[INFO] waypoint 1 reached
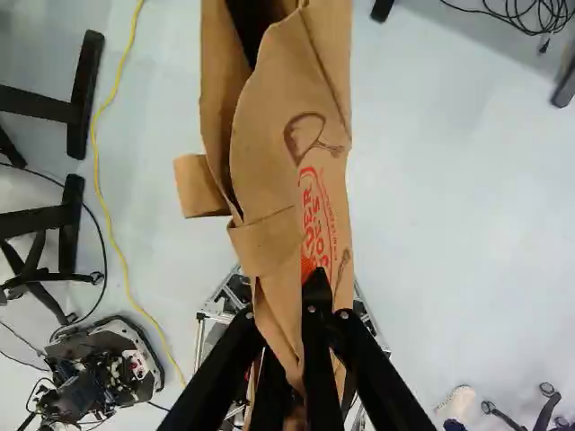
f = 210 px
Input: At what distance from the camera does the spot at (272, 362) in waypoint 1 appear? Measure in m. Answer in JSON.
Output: {"result_m": 0.103}
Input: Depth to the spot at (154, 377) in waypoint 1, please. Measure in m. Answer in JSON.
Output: {"result_m": 1.228}
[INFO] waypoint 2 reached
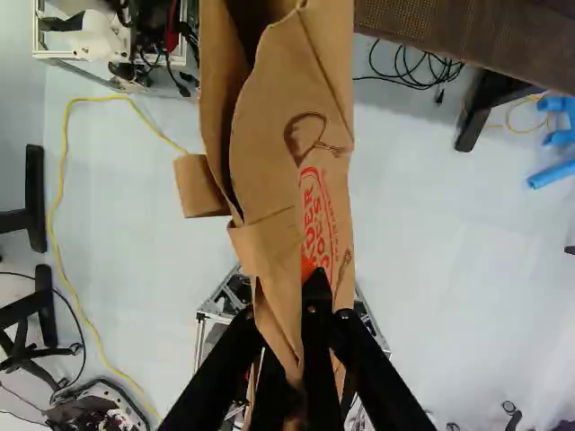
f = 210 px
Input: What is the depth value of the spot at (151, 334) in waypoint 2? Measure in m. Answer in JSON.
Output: {"result_m": 1.285}
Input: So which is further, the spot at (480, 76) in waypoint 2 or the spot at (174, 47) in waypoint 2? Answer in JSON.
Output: {"result": "spot at (480, 76) in waypoint 2"}
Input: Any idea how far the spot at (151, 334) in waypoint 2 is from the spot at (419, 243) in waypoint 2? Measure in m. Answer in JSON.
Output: {"result_m": 1.622}
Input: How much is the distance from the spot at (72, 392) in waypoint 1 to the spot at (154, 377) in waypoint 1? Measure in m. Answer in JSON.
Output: {"result_m": 0.370}
